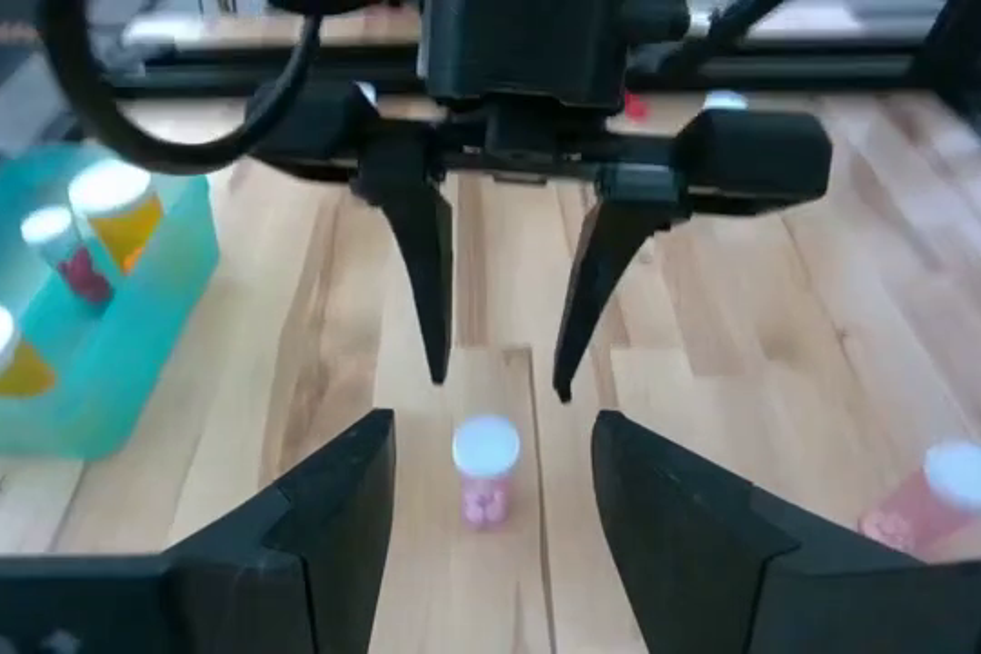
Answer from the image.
Q: Determine the vertical component, in the gripper camera image, of the white cap seen at (485, 442)'s offset from the gripper's pointing line. I need it in m.
A: Move 0.064 meters down.
Q: Along the approach direction, how far is the white cap seen at (485, 442) past the fingertips (m)?
A: Something like 0.106 meters.
